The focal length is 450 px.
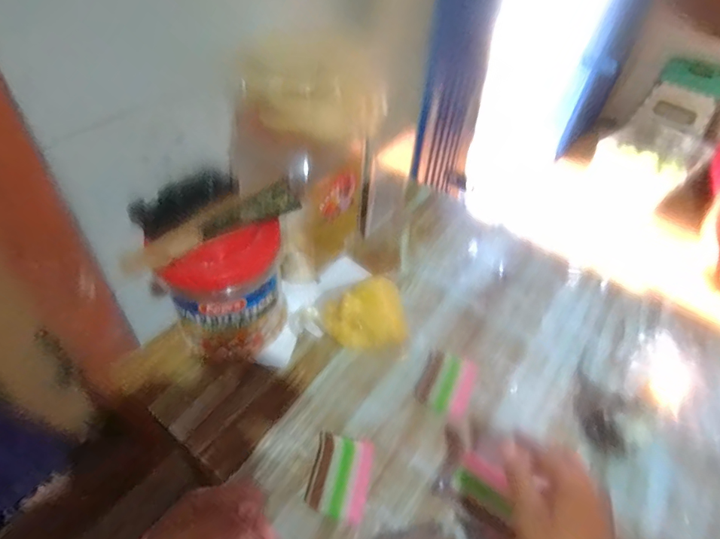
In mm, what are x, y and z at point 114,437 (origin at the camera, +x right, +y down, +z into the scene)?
(-420, 287, 770)

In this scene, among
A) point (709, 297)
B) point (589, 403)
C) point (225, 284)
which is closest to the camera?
point (225, 284)

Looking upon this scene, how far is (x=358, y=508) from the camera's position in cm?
45.3

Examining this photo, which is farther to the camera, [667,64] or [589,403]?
[667,64]

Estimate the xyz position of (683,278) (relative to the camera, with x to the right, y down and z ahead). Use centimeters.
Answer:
(116.1, 3.1, 161.8)

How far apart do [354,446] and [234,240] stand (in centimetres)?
25.5

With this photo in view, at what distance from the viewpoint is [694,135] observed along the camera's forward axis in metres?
2.228

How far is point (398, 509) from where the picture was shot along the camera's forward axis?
465 millimetres

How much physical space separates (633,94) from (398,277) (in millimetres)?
2277

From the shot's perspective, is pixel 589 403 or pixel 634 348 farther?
pixel 634 348

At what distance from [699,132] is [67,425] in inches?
108.96

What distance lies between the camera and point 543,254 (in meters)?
0.738

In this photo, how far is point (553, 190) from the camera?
2357mm

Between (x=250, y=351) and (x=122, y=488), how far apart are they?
0.476 m

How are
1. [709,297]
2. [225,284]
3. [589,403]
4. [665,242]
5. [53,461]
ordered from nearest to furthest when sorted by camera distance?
1. [225,284]
2. [589,403]
3. [53,461]
4. [709,297]
5. [665,242]

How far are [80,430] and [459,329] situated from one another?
0.630 metres

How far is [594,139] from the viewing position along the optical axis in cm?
249.1

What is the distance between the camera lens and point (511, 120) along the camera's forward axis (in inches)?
95.89

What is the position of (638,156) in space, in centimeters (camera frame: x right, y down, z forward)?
(142.1, -57.5, 230.3)

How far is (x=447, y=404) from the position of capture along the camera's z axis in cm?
54.2

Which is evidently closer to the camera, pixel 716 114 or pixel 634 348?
pixel 634 348

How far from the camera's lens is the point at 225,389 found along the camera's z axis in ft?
1.770

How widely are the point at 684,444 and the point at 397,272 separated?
0.414 m
